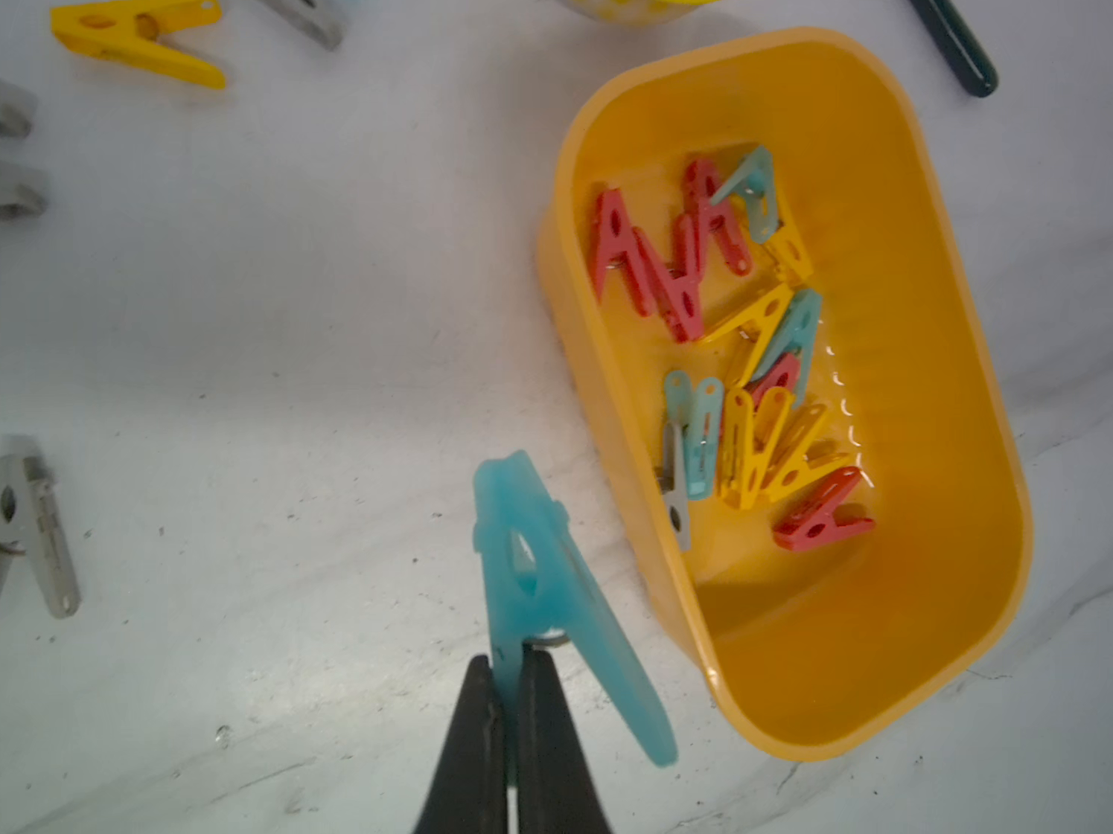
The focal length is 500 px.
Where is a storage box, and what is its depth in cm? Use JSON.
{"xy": [846, 637], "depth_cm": 22.8}
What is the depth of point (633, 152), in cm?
22.1
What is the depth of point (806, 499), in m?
0.26
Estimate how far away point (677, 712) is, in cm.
24.0
